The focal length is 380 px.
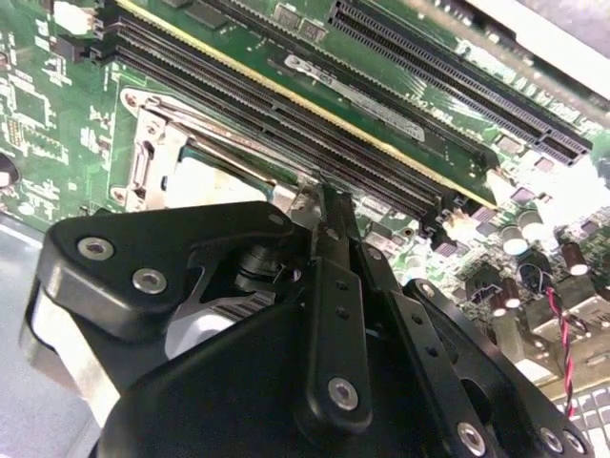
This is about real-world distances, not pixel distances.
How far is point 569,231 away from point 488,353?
77 millimetres

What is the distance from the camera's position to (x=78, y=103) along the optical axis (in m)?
0.160

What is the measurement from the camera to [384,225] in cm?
16.5

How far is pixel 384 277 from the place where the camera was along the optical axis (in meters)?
0.117

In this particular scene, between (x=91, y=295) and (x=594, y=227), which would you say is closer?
(x=91, y=295)

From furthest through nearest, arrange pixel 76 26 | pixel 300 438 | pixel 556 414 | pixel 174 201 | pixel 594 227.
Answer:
pixel 174 201 > pixel 594 227 > pixel 76 26 > pixel 556 414 > pixel 300 438

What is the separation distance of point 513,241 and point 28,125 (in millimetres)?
218

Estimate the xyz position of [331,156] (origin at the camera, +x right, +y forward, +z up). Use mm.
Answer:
(11, 146, 27)

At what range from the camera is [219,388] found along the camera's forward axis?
0.208 ft

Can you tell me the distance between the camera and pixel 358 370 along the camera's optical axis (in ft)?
0.234

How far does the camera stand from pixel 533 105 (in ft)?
0.390

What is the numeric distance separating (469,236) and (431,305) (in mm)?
37

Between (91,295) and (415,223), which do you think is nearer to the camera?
(91,295)

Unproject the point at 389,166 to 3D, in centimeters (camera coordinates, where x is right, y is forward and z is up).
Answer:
(3.2, 14.1, 2.2)

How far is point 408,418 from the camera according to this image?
0.074 metres

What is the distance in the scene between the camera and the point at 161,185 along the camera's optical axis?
6.71 inches

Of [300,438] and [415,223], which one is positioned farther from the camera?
[415,223]

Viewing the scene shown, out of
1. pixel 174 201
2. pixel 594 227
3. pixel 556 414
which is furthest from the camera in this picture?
pixel 174 201

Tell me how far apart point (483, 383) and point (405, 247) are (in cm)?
8.0

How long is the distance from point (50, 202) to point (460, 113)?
0.210 m

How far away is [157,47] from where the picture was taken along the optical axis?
0.132m

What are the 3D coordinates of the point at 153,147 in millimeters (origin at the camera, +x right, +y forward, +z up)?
(-63, 159, 33)

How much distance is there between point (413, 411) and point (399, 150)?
0.217 ft
